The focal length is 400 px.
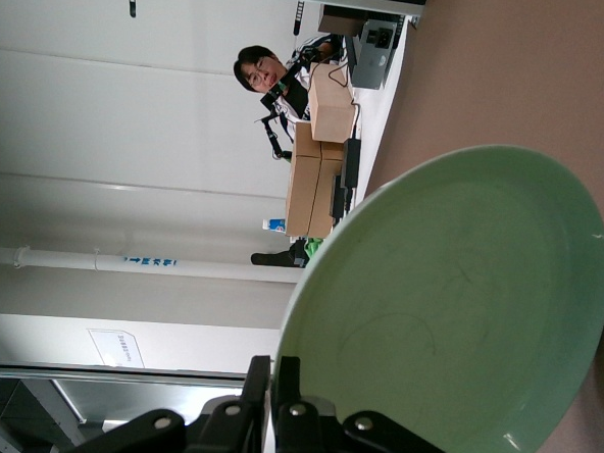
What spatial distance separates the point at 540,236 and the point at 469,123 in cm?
21.1

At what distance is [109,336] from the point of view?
2.693 m

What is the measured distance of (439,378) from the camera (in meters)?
0.197

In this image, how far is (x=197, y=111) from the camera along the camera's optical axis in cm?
234.0

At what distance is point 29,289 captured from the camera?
2630mm

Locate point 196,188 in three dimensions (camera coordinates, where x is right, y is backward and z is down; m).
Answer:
(-0.711, -2.656, -0.256)

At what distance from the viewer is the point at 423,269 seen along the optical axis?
174 mm

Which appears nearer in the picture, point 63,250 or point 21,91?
point 21,91

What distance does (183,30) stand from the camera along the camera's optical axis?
2069 millimetres

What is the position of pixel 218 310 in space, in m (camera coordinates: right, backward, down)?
(-0.588, -2.782, 0.596)

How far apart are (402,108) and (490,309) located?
0.429 m

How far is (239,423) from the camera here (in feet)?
0.362

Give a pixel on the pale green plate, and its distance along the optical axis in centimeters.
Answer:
(457, 307), 18.7 centimeters

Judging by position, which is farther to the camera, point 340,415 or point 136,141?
point 136,141

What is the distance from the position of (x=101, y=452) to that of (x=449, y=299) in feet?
0.489

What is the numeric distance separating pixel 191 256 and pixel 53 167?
108.6cm

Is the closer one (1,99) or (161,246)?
(1,99)

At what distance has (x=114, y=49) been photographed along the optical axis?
2110mm
